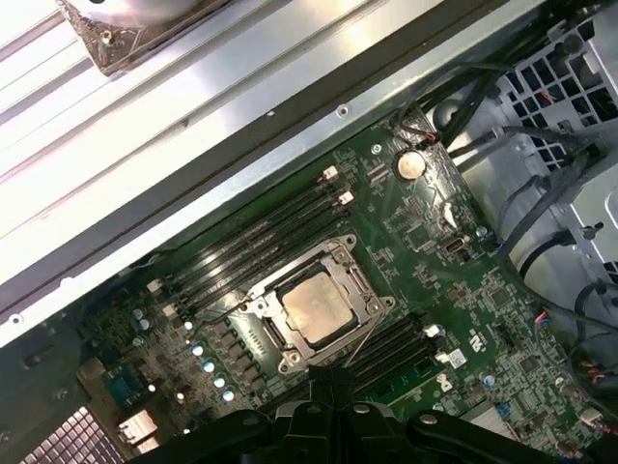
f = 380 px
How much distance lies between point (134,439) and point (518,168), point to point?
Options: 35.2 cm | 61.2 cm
35.2 cm

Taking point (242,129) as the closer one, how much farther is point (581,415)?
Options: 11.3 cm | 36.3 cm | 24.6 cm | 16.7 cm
16.7 cm

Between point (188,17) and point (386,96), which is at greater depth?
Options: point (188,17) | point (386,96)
point (188,17)

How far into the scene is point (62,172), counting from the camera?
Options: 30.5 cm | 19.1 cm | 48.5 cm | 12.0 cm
30.5 cm

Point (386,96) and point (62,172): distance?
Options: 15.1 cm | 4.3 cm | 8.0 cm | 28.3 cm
28.3 cm

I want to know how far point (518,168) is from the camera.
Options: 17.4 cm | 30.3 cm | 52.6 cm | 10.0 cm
30.3 cm

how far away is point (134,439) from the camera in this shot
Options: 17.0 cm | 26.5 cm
26.5 cm

